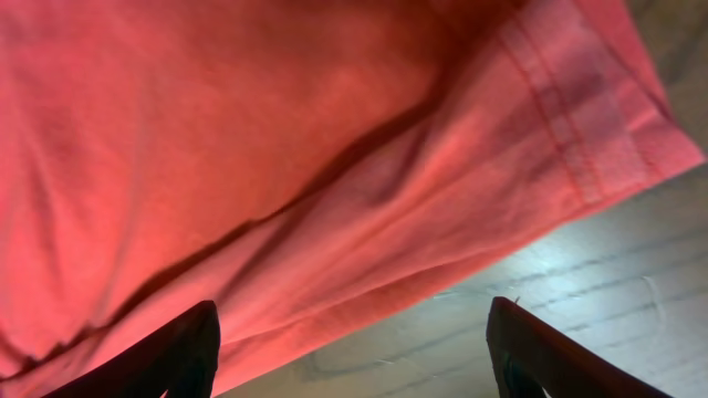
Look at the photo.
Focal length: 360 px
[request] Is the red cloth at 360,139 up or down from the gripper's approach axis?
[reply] Up.
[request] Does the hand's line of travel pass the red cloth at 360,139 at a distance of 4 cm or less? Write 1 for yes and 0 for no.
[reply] 1
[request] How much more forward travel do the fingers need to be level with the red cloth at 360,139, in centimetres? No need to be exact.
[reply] 8 cm.
